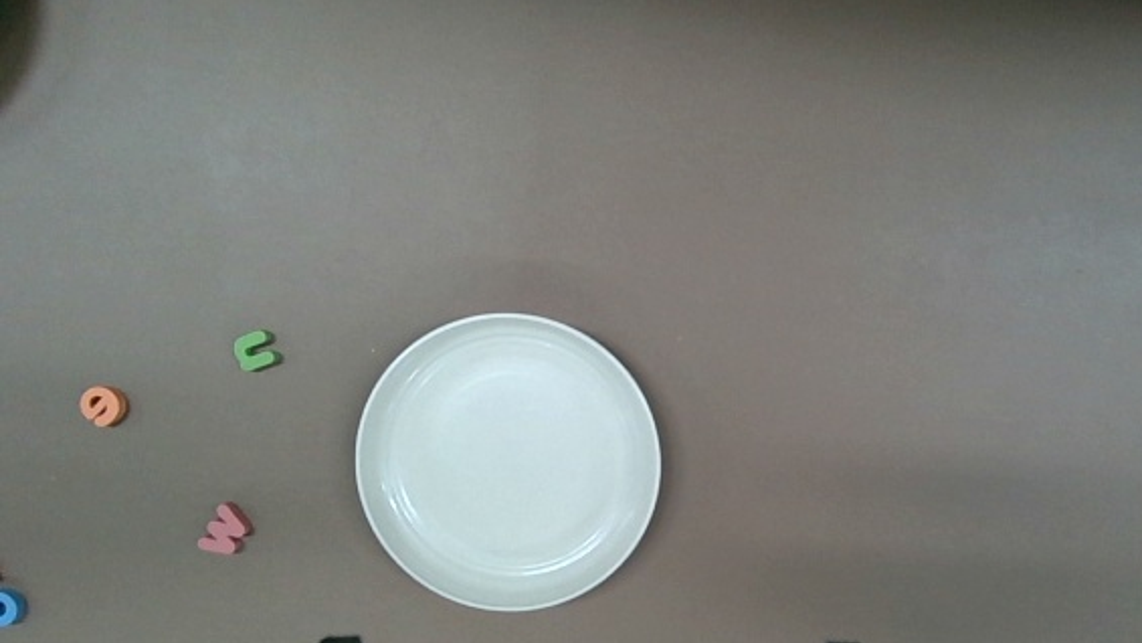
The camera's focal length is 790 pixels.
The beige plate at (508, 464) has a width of 20 centimetres.
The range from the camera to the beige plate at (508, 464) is 53 centimetres.
